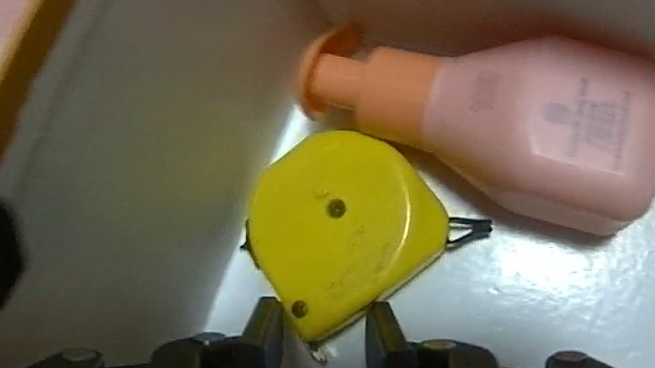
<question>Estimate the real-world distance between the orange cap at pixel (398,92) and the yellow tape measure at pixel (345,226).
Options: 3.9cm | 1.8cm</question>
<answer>3.9cm</answer>
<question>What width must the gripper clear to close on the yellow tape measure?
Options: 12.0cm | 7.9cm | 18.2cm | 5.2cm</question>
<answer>5.2cm</answer>
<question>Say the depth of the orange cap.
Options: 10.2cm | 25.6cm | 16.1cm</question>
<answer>16.1cm</answer>
